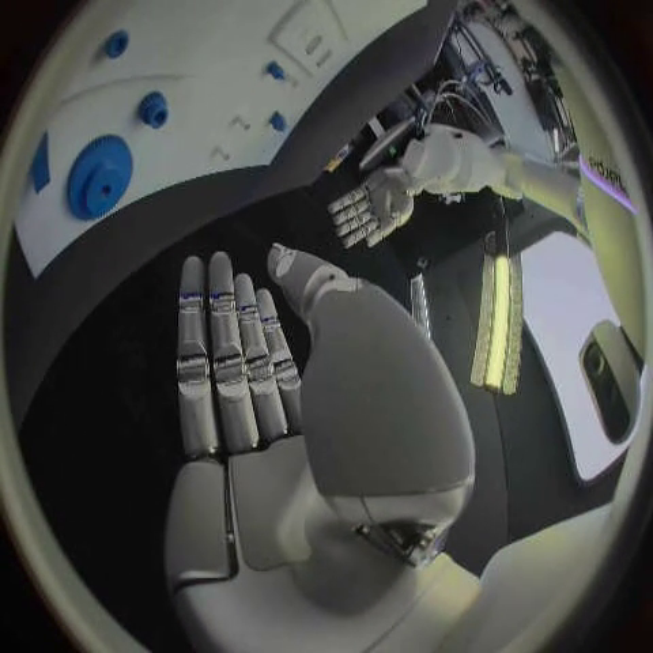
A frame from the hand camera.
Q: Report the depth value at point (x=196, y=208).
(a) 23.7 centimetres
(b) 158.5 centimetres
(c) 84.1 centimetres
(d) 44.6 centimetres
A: a
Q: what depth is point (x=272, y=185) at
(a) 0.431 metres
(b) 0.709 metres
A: a
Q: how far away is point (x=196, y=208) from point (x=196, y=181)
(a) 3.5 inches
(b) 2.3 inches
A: b
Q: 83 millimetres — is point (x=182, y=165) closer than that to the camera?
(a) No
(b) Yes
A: a
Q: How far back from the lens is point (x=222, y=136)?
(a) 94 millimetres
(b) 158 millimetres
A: b
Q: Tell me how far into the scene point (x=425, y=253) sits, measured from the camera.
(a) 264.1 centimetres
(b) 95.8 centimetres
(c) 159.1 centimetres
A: a
